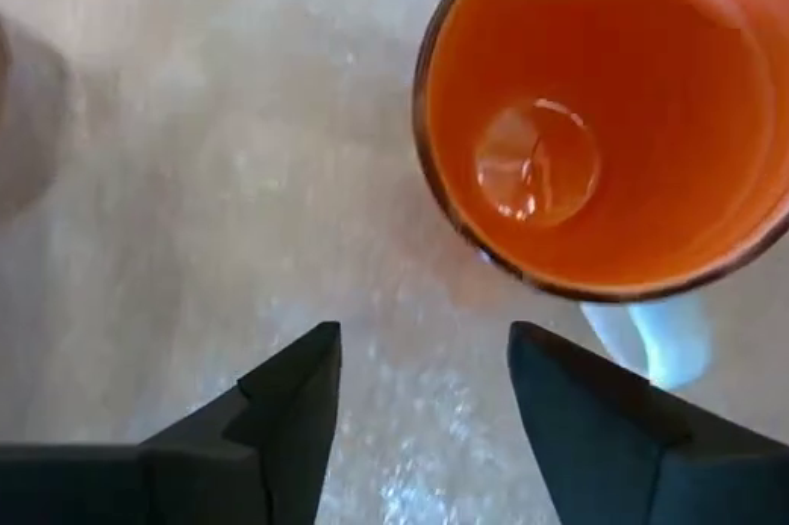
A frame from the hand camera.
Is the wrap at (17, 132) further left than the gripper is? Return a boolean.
true
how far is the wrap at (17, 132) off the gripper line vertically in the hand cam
up: 3.2 centimeters
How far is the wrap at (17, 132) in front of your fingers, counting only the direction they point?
14.5 centimeters
